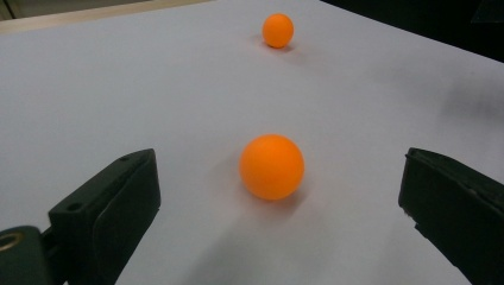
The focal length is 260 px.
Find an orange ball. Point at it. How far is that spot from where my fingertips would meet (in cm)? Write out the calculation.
Where the fingertips would meet: at (274, 159), depth ≈ 11.4 cm
Orange ball: at (271, 163), depth ≈ 14.4 cm
Ahead = object depth − fingertip depth = 14.4 − 11.4 = 3.0 cm
Right of the fingertips ≈ 0.1 cm
Down from the fingertips ≈ 0.4 cm
Straight-line distance = √(ahead² + right² + down²) = √(3.0² + 0.1² + 0.4²) = 3.0 cm
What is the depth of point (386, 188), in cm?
18.8
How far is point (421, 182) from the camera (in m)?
0.074
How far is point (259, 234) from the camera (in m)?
0.151
